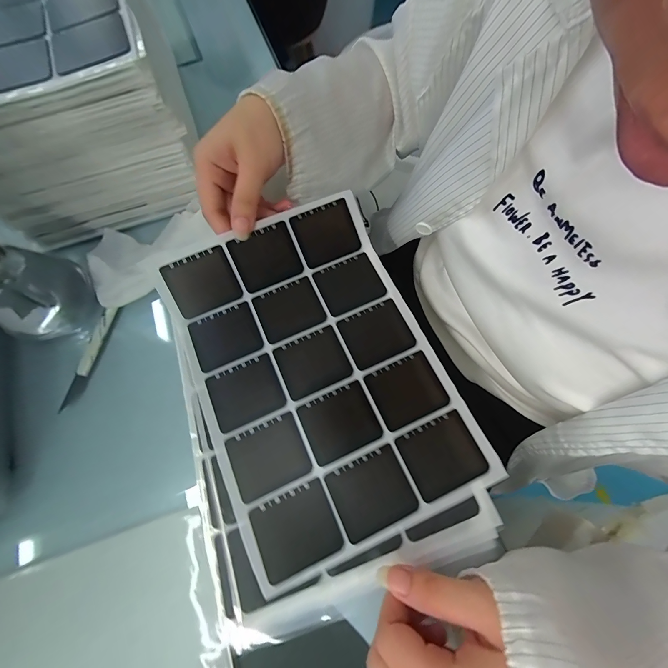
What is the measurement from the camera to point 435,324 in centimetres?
36.1

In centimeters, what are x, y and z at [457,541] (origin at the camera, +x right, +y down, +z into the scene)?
(8.5, 14.2, 21.0)

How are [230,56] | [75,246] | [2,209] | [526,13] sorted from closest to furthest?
[526,13]
[2,209]
[75,246]
[230,56]

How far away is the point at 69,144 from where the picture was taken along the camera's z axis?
0.838ft

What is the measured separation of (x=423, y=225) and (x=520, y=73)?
13.3 cm

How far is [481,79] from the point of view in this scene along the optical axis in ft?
0.715

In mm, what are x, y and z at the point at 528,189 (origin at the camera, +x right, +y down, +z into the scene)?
(136, -101, 214)

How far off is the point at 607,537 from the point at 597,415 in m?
0.340

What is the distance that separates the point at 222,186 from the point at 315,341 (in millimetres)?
153

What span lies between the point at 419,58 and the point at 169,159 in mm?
246

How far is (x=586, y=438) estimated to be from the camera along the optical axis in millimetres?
225

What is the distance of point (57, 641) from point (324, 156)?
0.472 meters

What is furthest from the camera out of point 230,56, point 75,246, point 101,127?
point 230,56

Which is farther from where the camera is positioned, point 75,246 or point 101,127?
point 75,246

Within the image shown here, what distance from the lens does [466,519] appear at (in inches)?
8.42

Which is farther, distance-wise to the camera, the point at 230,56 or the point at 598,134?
the point at 230,56

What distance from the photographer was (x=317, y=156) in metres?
0.278

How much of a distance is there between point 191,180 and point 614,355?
0.388 m

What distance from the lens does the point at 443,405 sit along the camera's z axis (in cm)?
24.0

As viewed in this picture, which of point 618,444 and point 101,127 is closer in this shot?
point 618,444

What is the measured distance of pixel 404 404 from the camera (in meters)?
0.243

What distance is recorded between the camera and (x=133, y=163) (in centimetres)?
28.6

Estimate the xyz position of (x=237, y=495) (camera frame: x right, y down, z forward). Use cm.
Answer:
(-7.0, 11.8, 22.4)
